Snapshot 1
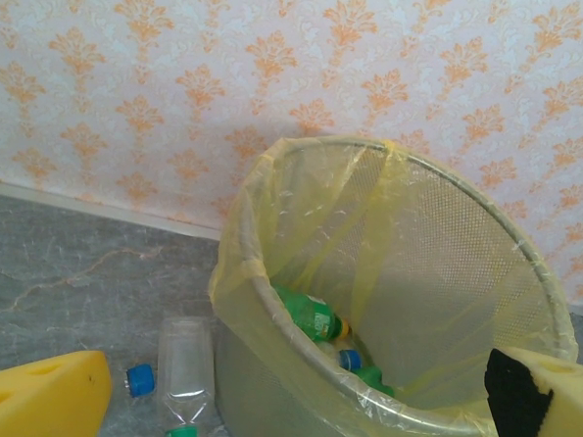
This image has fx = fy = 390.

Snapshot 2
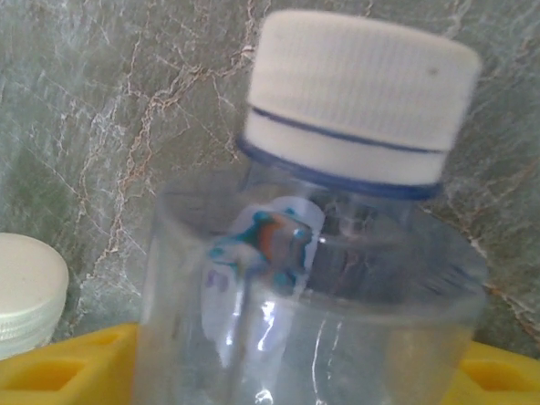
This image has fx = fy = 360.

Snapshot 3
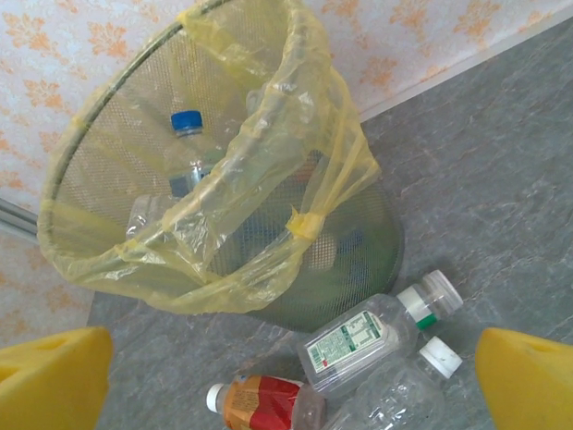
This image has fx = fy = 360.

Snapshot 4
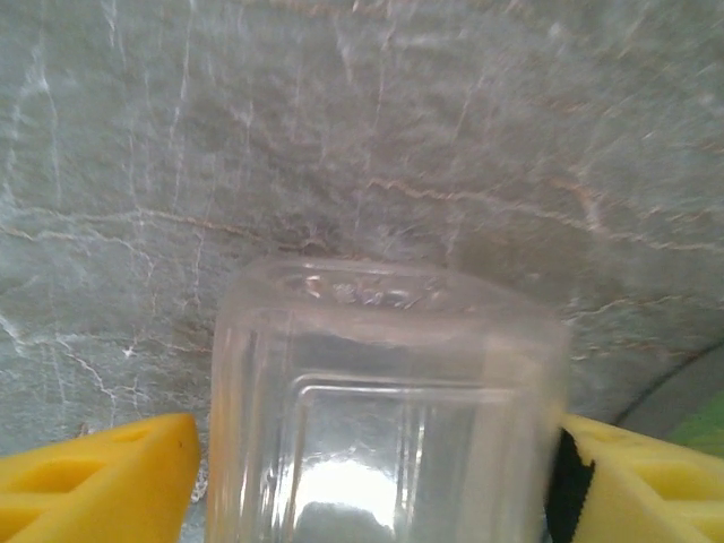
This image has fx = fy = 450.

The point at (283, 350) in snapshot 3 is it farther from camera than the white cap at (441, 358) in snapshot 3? yes
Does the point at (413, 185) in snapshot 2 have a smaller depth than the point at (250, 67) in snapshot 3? yes
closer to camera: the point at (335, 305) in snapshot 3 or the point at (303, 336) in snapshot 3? point at (335, 305) in snapshot 3
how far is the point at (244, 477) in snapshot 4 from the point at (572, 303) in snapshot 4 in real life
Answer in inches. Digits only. 4
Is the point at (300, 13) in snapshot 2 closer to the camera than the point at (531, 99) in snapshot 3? yes
